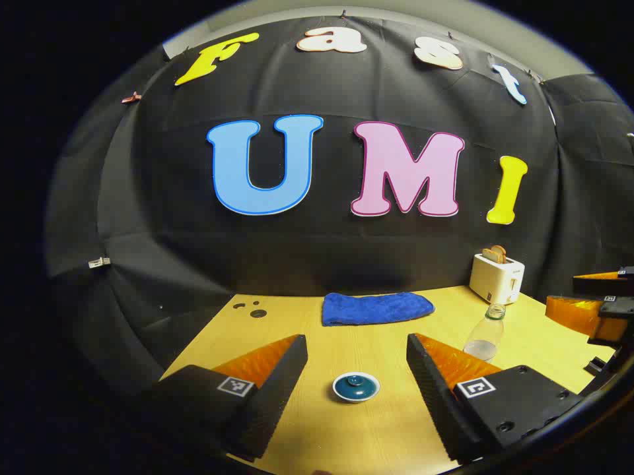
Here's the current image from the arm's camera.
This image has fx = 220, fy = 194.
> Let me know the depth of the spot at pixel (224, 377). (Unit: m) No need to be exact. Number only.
0.07
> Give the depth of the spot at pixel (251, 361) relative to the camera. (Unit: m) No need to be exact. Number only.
0.10
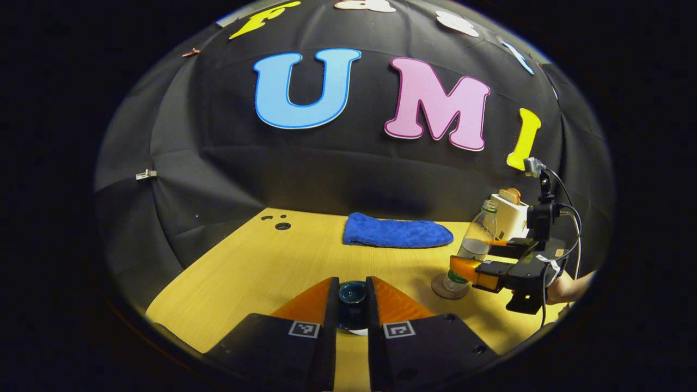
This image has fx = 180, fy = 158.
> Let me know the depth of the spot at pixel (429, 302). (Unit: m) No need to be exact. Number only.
0.26
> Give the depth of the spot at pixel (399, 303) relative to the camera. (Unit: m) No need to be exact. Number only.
0.09
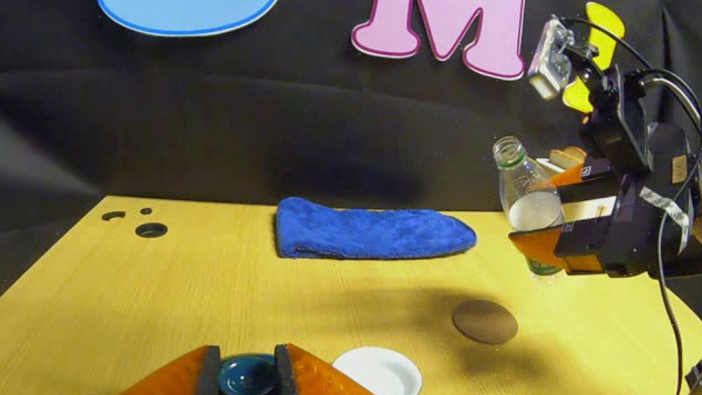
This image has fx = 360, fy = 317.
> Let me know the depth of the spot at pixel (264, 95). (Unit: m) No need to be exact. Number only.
0.51
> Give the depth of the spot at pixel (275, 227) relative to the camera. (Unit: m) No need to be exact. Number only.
0.59
